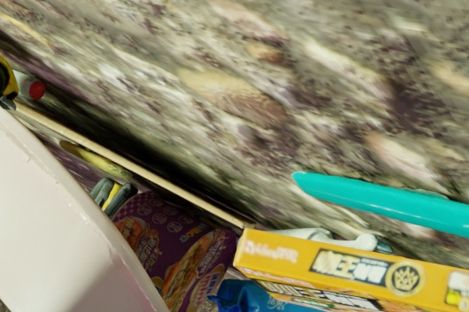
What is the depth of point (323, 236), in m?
0.542
